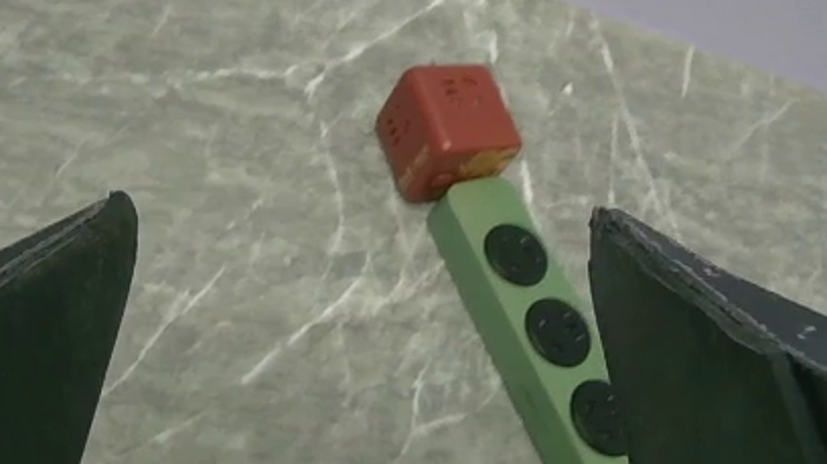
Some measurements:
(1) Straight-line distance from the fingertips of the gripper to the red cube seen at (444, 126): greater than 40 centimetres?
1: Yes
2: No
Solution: 2
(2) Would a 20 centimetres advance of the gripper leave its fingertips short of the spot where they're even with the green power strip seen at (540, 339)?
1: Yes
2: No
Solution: 2
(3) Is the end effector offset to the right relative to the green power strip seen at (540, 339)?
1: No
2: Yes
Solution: 1
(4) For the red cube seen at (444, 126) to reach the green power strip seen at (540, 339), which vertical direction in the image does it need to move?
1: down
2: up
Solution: 1
